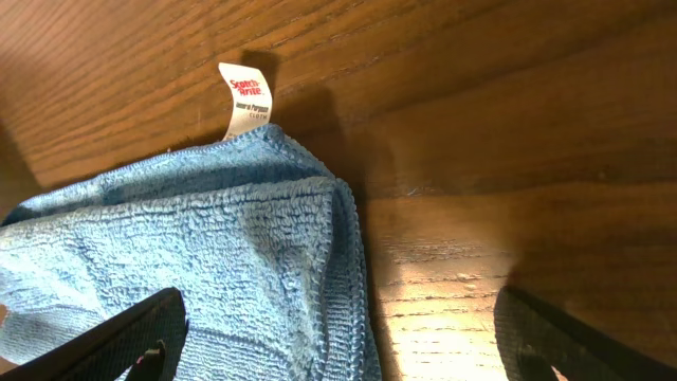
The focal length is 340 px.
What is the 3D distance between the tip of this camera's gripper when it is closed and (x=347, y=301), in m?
0.016

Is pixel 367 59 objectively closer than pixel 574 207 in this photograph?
No

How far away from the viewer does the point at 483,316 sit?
100mm

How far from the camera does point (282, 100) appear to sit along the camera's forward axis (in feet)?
0.418

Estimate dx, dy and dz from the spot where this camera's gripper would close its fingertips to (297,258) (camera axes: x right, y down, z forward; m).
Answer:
(-0.011, -0.013, 0.013)

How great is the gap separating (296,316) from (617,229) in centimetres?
9.3

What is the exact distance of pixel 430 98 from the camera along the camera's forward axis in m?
0.100

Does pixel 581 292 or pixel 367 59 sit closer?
pixel 581 292

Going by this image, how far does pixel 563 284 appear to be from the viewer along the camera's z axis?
0.291ft

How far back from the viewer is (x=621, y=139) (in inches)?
3.12

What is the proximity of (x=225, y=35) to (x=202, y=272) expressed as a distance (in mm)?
95

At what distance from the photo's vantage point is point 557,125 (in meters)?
0.085

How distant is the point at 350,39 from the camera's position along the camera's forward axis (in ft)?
0.364

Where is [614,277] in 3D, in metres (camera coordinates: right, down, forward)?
(0.068, 0.022, 0.083)

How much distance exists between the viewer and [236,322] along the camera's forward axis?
0.134 m

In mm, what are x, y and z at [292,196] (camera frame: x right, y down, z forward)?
(-13, 2, 104)

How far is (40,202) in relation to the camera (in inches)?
8.56

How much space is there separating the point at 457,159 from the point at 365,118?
32 mm

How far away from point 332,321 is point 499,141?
2.90 inches

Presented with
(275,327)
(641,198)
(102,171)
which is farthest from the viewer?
(102,171)

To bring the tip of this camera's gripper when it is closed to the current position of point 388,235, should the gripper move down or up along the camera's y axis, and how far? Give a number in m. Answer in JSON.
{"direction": "up", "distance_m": 0.020}

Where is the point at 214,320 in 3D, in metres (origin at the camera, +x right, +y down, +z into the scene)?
(-0.050, 0.054, 0.140)

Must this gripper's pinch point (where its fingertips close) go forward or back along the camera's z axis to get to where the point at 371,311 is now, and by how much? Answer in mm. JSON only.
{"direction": "forward", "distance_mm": 24}

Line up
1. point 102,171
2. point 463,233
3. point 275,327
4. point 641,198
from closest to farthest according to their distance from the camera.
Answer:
point 641,198 → point 463,233 → point 275,327 → point 102,171

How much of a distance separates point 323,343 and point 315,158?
60mm

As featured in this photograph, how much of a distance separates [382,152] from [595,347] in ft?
0.232

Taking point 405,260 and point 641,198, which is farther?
point 405,260
